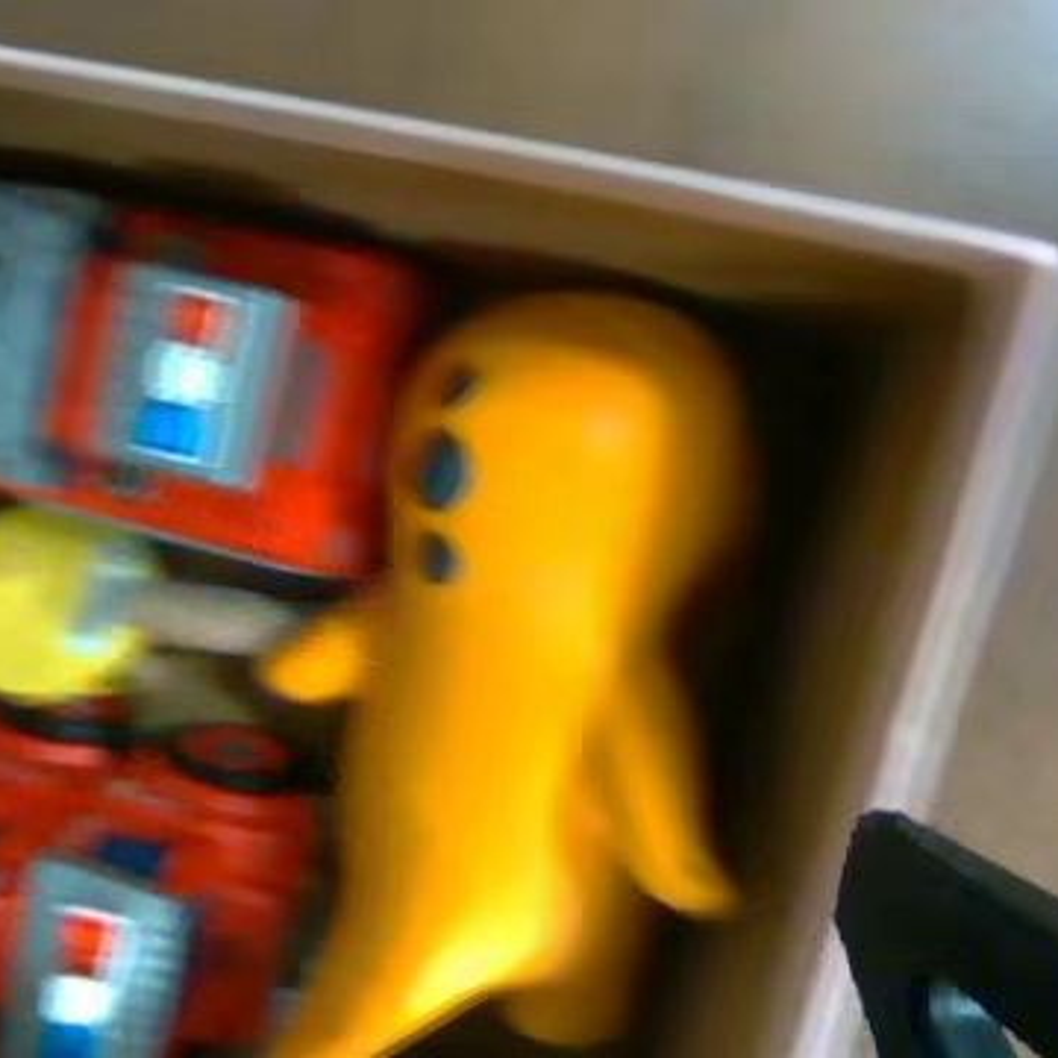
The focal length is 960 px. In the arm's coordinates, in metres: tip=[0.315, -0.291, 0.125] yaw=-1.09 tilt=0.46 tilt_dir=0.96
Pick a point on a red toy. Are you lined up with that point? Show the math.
Red toy: at (239, 324)
Where the gripper would land: (479, 713)
Offset right in the image ≈ -0.041 m
Offset up in the image ≈ 0.064 m
Image right, in the arm's axes = (cos(yaw), sin(yaw)) = (cos(-1.09), sin(-1.09)) = (0.462, -0.887)
Image up, in the arm's axes = (-sin(yaw), cos(yaw)) = (0.887, 0.462)
Move = offset right * image right + offset up * image up = -0.041 * (0.462, -0.887) + 0.064 * (0.887, 0.462) = (0.038, 0.066) m
New position = tip + move = (0.315, -0.291) + (0.038, 0.066) = (0.353, -0.225) m
Distance to move = sqrt(0.038^2 + 0.066^2) = 0.076 m
Lined up (within 0.02 m)? 0.076 >= 0.02, so no
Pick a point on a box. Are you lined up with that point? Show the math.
Box: at (912, 442)
Where the gripper would land: (479, 713)
Offset right in the image ≈ 0.063 m
Offset up in the image ≈ 0.045 m
Image right, in the arm's axes = (cos(yaw), sin(yaw)) = (cos(-1.09), sin(-1.09)) = (0.462, -0.887)
Image up, in the arm's axes = (-sin(yaw), cos(yaw)) = (0.887, 0.462)
Move = offset right * image right + offset up * image up = 0.063 * (0.462, -0.887) + 0.045 * (0.887, 0.462) = (0.069, -0.035) m
New position = tip + move = (0.315, -0.291) + (0.069, -0.035) = (0.384, -0.326) m
Distance to move = sqrt(0.069^2 + (-0.035)^2) = 0.077 m
Lined up (within 0.02 m)? 0.077 >= 0.02, so no
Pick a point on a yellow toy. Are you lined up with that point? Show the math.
Yellow toy: at (521, 774)
Where the gripper would land: (479, 713)
Offset right in the image ≈ 0.007 m
Offset up in the image ≈ -0.010 m
Image right, in the arm's axes = (cos(yaw), sin(yaw)) = (cos(-1.09), sin(-1.09)) = (0.462, -0.887)
Image up, in the arm's axes = (-sin(yaw), cos(yaw)) = (0.887, 0.462)
Move = offset right * image right + offset up * image up = 0.007 * (0.462, -0.887) + (-0.010) * (0.887, 0.462) = (-0.006, -0.011) m
New position = tip + move = (0.315, -0.291) + (-0.006, -0.011) = (0.309, -0.302) m
Distance to move = sqrt((-0.006)^2 + (-0.011)^2) = 0.013 m
Lined up (within 0.02 m)? 0.013 < 0.02, so yes
